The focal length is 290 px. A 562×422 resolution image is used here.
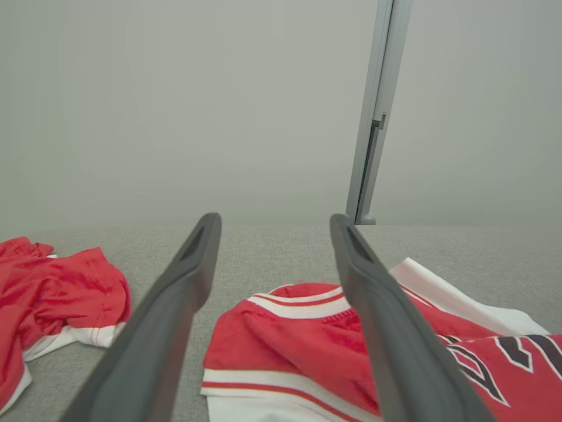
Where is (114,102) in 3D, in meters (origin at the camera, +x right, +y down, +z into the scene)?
(-0.358, -0.232, 0.607)

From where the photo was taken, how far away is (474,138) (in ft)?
2.233

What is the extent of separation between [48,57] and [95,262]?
52.8 centimetres

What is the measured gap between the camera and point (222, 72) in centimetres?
59.4

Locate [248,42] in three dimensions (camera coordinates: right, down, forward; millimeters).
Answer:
(-65, -343, 571)

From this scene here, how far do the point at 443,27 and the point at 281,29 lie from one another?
33.9 centimetres

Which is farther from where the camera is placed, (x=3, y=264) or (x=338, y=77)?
(x=338, y=77)

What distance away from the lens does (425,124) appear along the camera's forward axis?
0.662m

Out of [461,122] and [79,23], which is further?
[461,122]

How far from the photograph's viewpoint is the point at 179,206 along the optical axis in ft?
2.373

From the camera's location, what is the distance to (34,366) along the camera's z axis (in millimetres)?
218

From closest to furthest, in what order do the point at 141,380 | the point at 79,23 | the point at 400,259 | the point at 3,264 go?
the point at 141,380 → the point at 3,264 → the point at 400,259 → the point at 79,23

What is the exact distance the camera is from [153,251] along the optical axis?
0.366m

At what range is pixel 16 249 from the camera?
1.093ft

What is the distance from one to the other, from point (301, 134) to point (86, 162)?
1.660 ft

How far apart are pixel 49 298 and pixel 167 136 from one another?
0.460 meters

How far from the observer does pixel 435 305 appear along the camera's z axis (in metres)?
0.270

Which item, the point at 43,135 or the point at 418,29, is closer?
the point at 418,29

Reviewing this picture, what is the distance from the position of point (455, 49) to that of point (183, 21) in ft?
1.875

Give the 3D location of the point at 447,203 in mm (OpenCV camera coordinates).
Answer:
(450, -20, 759)

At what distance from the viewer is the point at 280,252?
37.3 centimetres

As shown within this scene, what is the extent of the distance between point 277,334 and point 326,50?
0.572 meters

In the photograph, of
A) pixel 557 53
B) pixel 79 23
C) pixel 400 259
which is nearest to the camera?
pixel 400 259
